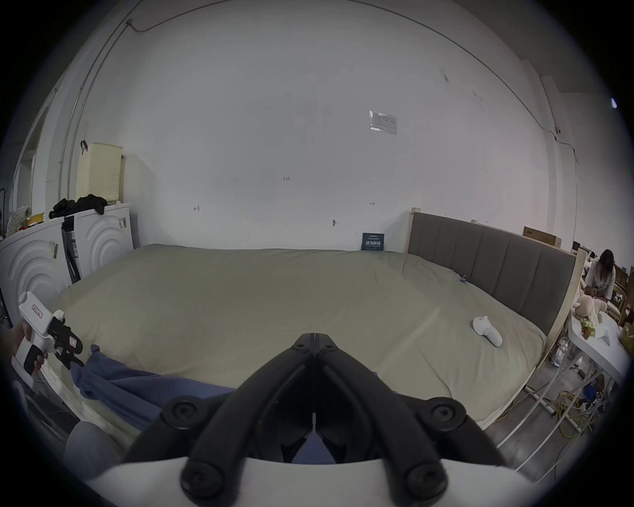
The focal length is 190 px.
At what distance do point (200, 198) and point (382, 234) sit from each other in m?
1.343

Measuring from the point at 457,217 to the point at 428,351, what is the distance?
157.6 cm

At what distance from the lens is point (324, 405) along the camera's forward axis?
0.252ft

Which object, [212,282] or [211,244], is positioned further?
[211,244]

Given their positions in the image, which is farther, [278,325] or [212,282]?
[212,282]

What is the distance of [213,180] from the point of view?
1092mm

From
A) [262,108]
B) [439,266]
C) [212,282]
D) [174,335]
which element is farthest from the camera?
[262,108]

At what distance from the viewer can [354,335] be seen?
17.78 inches

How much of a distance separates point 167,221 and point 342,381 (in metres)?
1.571

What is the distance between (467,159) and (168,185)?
2.580 m

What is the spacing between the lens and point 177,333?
14.39 inches

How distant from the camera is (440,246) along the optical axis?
954 millimetres

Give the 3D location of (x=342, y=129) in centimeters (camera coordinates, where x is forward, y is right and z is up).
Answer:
(111.0, 17.5, 85.7)

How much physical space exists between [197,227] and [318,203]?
0.881 metres

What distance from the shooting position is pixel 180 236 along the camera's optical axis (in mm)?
1153

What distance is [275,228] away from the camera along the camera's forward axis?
124.0 centimetres

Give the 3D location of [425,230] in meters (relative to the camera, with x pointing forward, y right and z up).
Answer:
(1.098, 0.714, 0.153)

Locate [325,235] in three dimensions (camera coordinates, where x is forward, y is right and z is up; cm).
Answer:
(130.0, 5.9, 12.7)

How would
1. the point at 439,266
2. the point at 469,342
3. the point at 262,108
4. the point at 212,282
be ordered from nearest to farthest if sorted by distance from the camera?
the point at 469,342 → the point at 212,282 → the point at 439,266 → the point at 262,108

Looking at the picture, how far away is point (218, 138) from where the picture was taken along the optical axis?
101.3cm

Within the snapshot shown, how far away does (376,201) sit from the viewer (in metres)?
1.282

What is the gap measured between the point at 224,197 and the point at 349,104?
110.4 centimetres

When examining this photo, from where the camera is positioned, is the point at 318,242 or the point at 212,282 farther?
the point at 318,242
